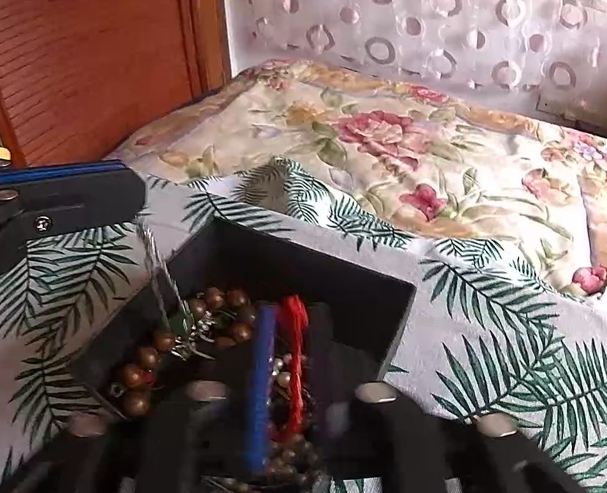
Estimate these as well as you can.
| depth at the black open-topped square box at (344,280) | 20.8 centimetres. |
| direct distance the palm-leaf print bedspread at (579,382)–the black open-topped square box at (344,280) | 17.2 centimetres. |
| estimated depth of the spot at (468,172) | 87.6 centimetres. |
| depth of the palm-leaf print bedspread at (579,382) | 19.6 centimetres. |
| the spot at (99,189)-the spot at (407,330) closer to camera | The spot at (99,189). |
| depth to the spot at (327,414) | 7.8 centimetres. |
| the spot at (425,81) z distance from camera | 182.5 centimetres. |
